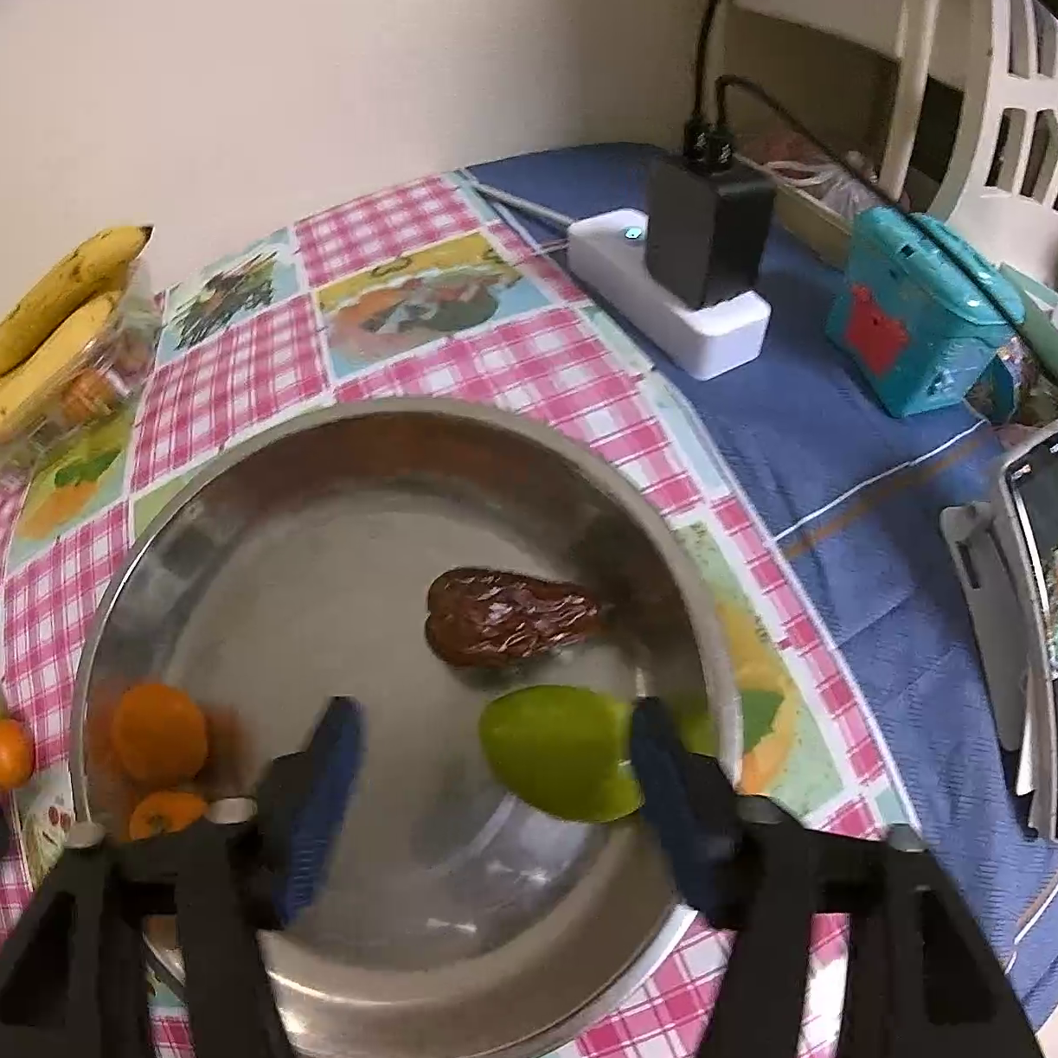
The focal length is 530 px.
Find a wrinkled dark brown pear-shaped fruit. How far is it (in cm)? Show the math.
Location: (507, 618)
Edge pixels: (428, 617), (603, 617)
Apparent size = 603 − 428 = 175 px
True size ≈ 5.5 cm
Depth = focal length × true size ÷ apparent size = 530 × 5.5 ÷ 175 = 16.7 cm
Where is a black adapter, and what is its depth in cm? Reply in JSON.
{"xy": [702, 237], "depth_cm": 17.1}
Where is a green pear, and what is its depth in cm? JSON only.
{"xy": [554, 756], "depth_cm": 13.5}
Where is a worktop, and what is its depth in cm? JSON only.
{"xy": [407, 263], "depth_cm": 29.2}
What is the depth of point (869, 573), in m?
0.169
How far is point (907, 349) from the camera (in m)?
0.172
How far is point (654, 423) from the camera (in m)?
0.205
